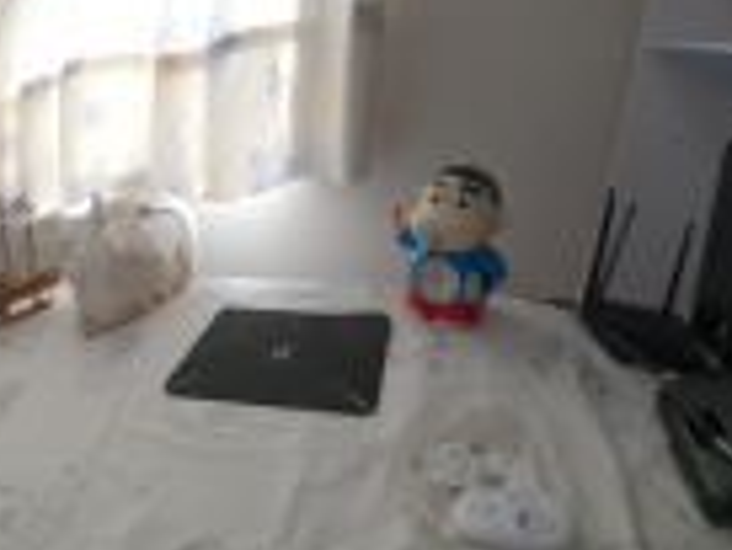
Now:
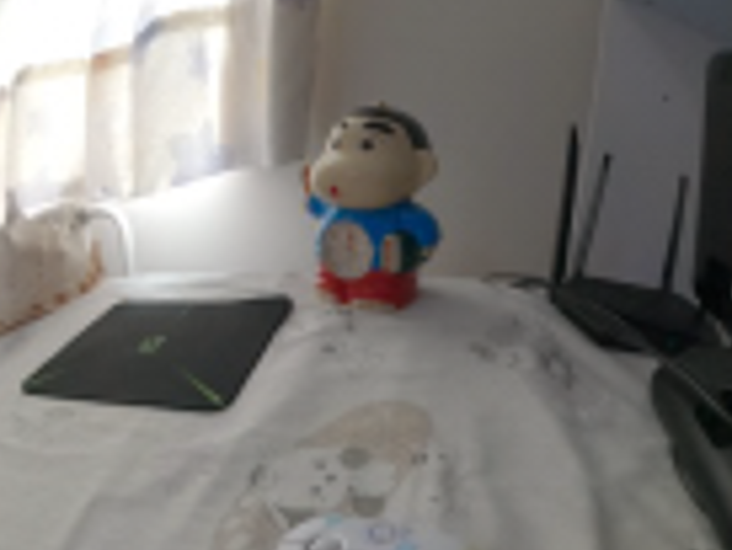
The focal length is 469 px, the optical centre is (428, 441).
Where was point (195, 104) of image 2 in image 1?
[270, 119]
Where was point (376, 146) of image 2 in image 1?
[469, 206]
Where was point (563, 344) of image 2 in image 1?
[594, 361]
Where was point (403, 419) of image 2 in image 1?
[500, 421]
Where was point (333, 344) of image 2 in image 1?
[437, 360]
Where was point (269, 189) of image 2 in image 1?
[340, 203]
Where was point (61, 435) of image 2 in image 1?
[237, 433]
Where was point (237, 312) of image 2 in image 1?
[346, 326]
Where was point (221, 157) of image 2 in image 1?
[290, 167]
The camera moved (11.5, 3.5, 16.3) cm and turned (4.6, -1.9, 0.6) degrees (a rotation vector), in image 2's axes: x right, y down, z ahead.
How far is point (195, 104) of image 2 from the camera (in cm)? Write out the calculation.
Same point in image 1: (270, 119)
Lens distortion: too large to triangulate
Estimated depth ~ 52.2 cm
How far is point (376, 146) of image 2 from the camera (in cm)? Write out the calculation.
Same point in image 1: (469, 206)
Lens distortion: too large to triangulate
Estimated depth ~ 37.9 cm
